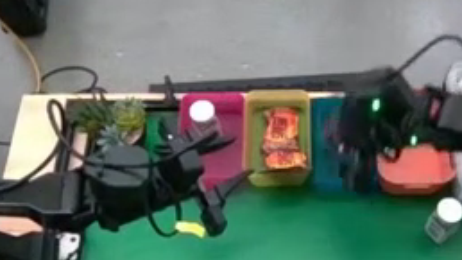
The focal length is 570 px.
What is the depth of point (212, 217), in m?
0.77
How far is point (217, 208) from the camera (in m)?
0.78
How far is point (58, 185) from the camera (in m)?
0.74
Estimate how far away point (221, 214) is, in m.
0.77
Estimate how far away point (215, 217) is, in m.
0.77
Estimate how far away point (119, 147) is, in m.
0.70
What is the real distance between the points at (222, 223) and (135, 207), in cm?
11.8
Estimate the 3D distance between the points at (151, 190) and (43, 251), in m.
0.28
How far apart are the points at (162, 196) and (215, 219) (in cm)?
7.8
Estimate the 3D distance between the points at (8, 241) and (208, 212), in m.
0.34
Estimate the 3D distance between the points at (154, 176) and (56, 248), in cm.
29.2
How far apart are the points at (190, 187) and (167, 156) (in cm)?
5.5
